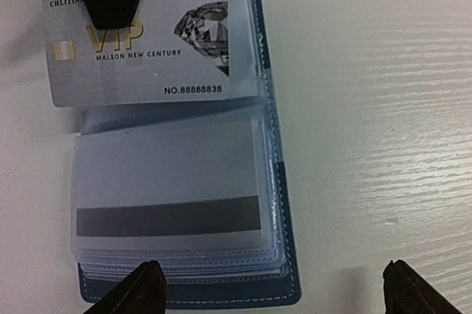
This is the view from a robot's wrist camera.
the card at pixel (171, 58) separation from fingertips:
3.6 inches
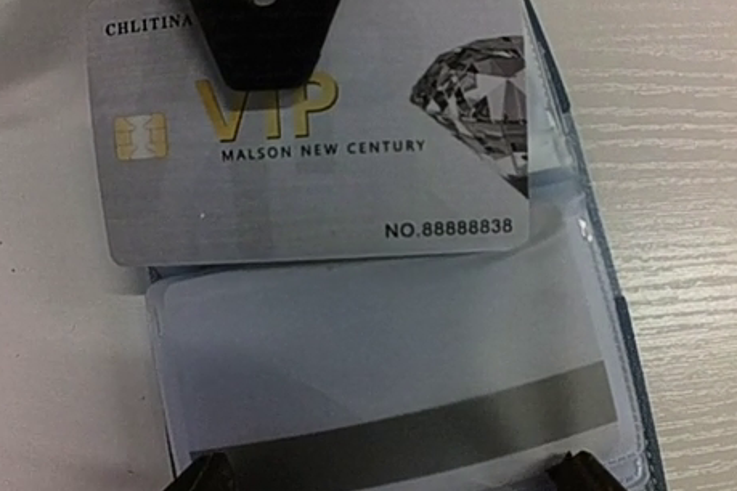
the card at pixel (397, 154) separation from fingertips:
2.5 inches
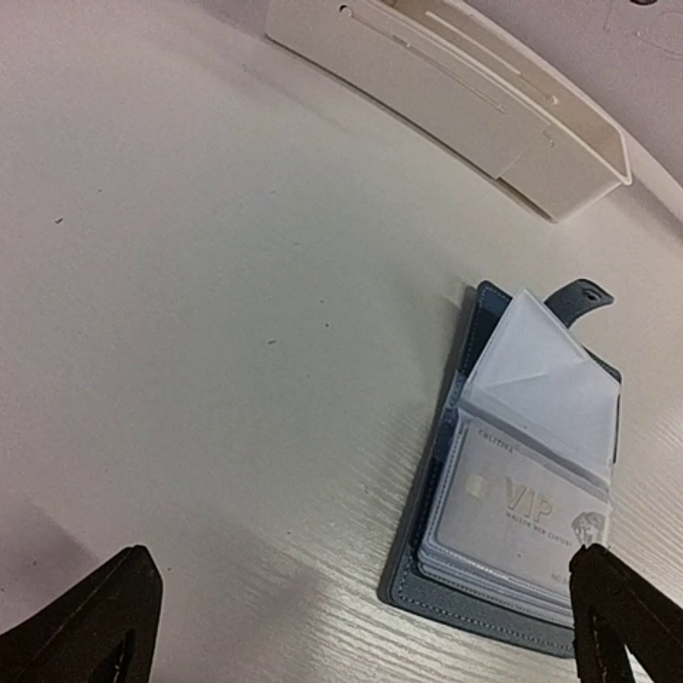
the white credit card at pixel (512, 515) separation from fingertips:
4.1 inches
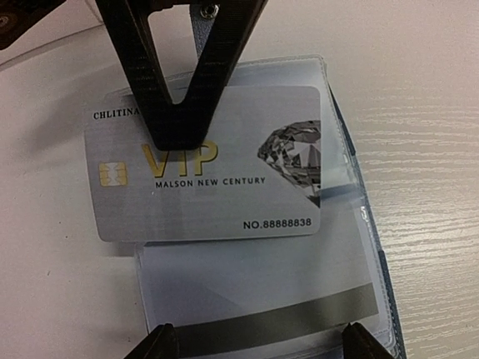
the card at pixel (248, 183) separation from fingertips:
2.3 inches
